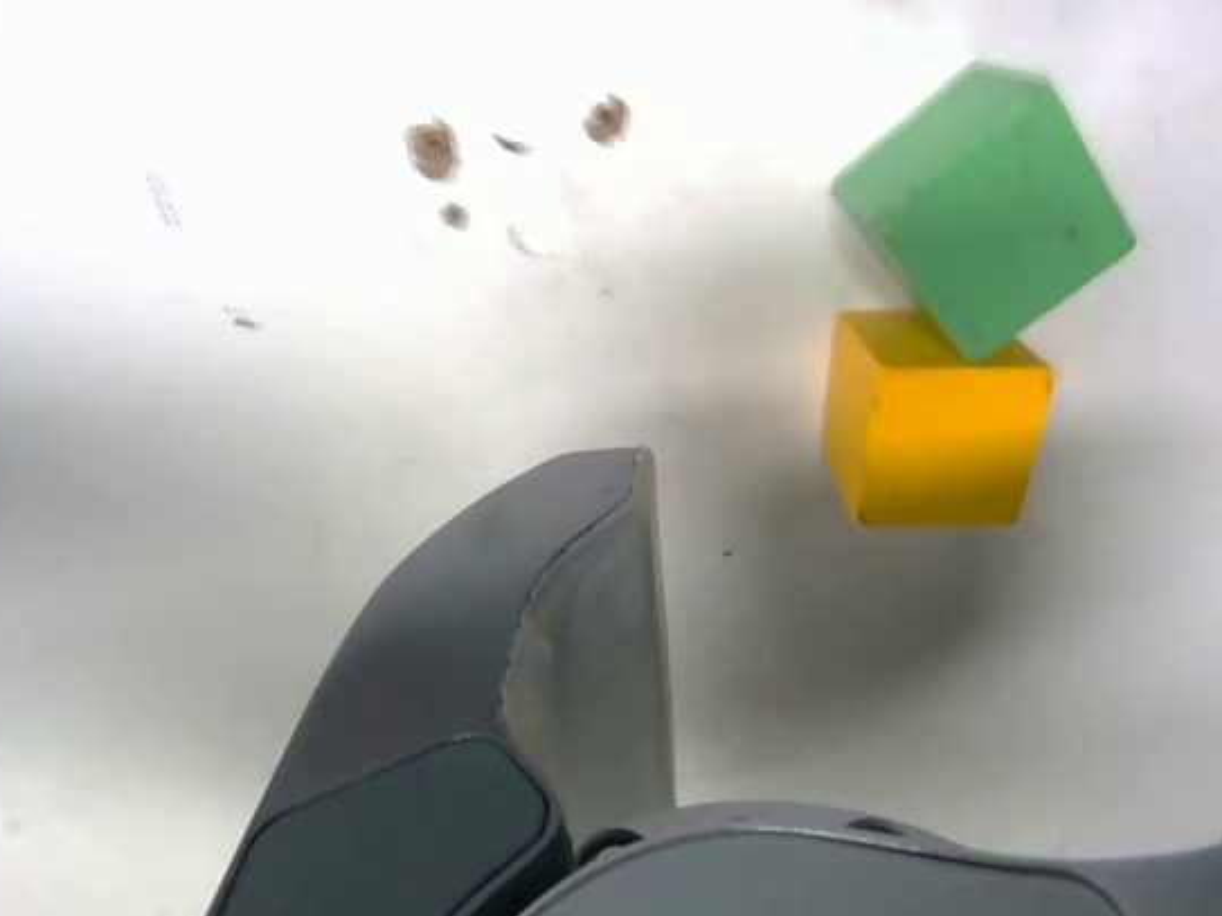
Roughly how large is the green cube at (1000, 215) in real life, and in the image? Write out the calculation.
Physical span ≈ 5.3 cm
Edges: (919, 109), (1064, 299)
Apparent span = √((1064 − 919)² + (299 − 109)²) = 239 px
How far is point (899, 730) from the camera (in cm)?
29.8
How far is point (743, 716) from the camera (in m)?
0.291
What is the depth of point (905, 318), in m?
0.214
